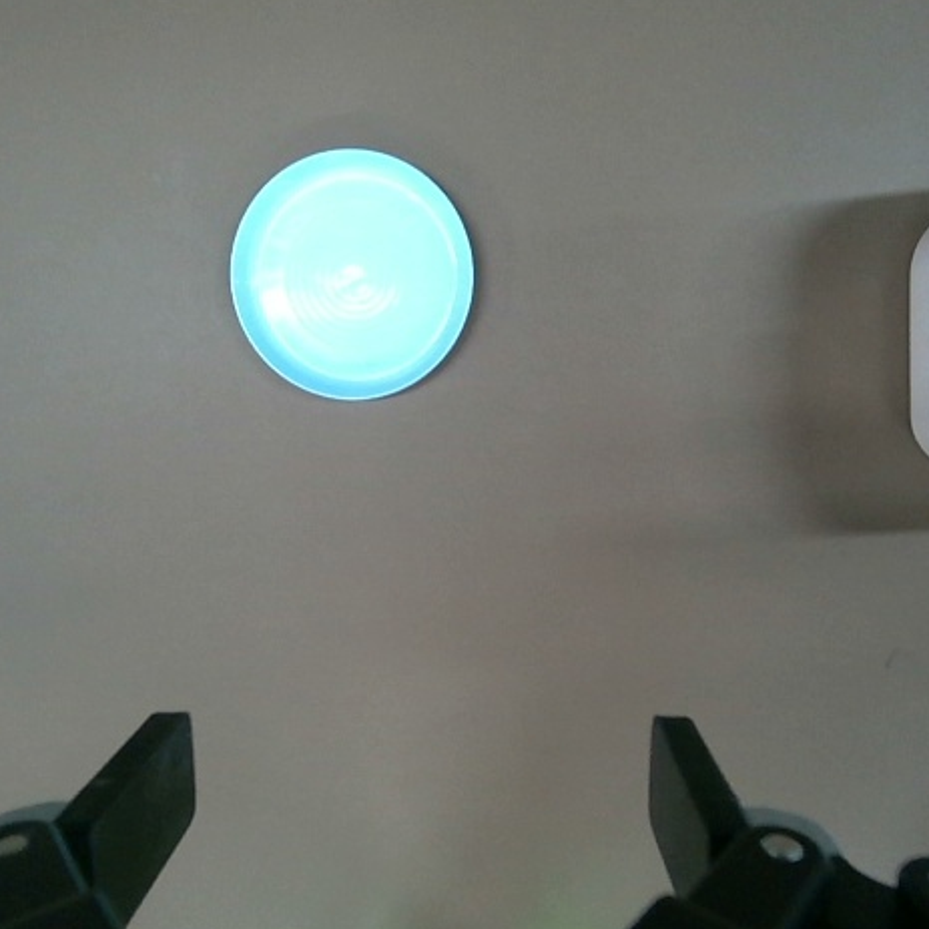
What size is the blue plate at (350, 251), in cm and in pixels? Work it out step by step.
Real size: about 18.5 cm
Opposite edges: (352, 149), (352, 398)
Size in pixels = 398 - 149 = 249 px
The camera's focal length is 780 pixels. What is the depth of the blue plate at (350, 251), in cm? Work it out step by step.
Distance = focal length * real size / size in pixels = 780 * 18.5 / 249 = 58.0 cm
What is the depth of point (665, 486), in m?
0.62
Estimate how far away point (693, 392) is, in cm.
60.5
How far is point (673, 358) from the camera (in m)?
0.60
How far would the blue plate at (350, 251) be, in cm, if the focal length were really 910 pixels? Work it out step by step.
Distance = focal length * real size / size in pixels = 910 * 18.5 / 249 = 67.6 cm
